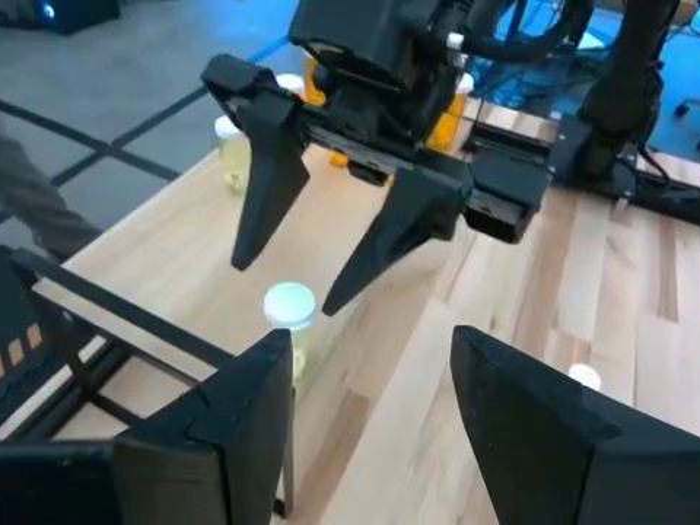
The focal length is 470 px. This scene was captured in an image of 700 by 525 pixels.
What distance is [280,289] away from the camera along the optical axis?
243 mm

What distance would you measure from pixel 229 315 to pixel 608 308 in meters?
0.451

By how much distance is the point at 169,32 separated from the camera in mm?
3113

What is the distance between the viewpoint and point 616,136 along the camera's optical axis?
66.6 centimetres

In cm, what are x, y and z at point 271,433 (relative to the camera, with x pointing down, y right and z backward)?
(3.0, -1.4, -8.2)

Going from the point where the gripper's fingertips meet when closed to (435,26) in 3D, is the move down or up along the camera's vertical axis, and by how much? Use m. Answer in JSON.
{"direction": "up", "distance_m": 0.108}

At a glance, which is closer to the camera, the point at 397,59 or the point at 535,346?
the point at 397,59

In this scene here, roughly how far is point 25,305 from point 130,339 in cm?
149.4

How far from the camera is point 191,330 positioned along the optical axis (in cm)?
29.5

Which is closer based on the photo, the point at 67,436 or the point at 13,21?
the point at 67,436

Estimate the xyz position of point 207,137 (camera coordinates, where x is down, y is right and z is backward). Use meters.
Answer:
(-0.607, -0.696, -2.275)

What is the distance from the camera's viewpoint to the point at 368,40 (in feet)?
0.579

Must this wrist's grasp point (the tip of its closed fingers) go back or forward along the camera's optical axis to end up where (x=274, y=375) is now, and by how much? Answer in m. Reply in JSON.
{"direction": "back", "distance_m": 0.027}

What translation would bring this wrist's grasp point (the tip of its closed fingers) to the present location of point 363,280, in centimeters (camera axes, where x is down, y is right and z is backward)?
(-1.2, 0.1, -11.0)

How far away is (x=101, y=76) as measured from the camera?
2612 millimetres

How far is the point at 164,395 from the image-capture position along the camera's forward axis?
1.367 ft

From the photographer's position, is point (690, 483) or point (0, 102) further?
point (0, 102)

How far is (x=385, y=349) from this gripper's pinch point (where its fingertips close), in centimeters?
37.8

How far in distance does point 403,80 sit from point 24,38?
11.934 feet

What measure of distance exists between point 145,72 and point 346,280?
9.711 feet

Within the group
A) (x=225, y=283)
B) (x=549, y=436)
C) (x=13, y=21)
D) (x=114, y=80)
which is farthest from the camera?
(x=13, y=21)

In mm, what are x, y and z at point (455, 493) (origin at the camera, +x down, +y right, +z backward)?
(189, 86, -387)

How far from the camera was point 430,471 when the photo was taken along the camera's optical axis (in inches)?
15.63

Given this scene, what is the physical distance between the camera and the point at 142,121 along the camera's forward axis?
7.628ft

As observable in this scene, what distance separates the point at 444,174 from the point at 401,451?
274 mm

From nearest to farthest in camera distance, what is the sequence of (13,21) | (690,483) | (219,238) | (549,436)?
(690,483), (549,436), (219,238), (13,21)

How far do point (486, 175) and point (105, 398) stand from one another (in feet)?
1.229
